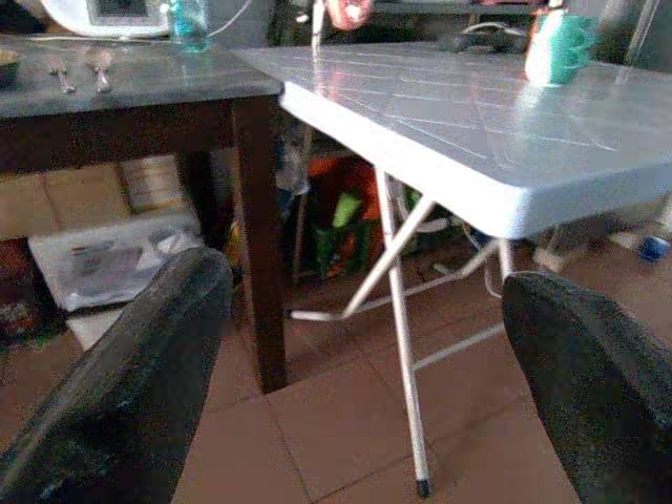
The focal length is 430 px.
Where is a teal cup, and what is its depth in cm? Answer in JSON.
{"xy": [559, 47], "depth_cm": 63.3}
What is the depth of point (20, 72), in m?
0.607
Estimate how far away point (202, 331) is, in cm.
8.2
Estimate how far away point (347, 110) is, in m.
0.501
